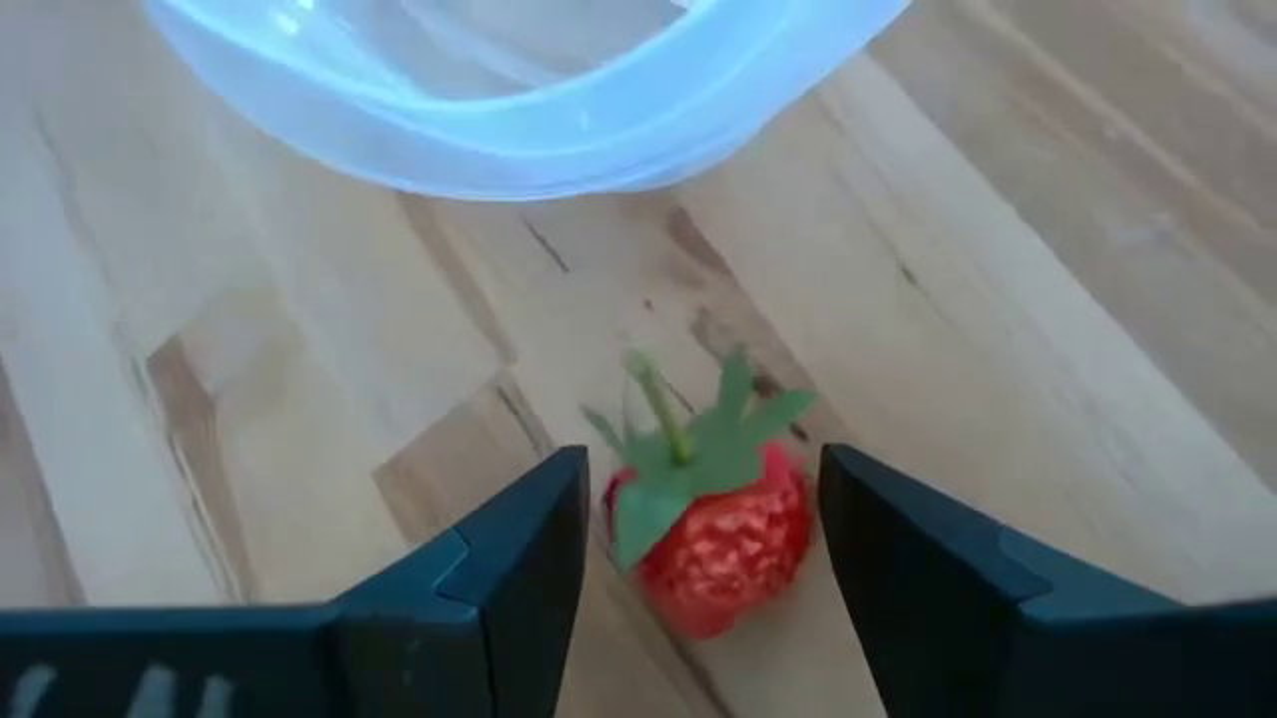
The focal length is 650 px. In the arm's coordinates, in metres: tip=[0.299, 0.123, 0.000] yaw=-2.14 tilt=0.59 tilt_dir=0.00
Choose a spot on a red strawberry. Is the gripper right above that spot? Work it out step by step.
Red strawberry: pixel (715, 535)
Where the gripper would land: (715, 471)
Gap right in the image: about 0.000 m
Gap up in the image: about -0.009 m
Image right, in the arm's axes = (cos(yaw), sin(yaw)) = (cos(-2.14), sin(-2.14)) = (-0.539, -0.842)
Image up, in the arm's axes = (-sin(yaw), cos(yaw)) = (0.842, -0.539)
Move = gap right * image right + gap up * image up = 0.000 * (-0.539, -0.842) + (-0.009) * (0.842, -0.539) = (-0.008, 0.005) m
New position = tip + move = (0.299, 0.123) + (-0.008, 0.005) = (0.291, 0.128) m
Length of the move = sqrt((-0.008)^2 + 0.005^2) = 0.009 m
Lined up (within 0.02 m)? 0.009 < 0.02, so yes
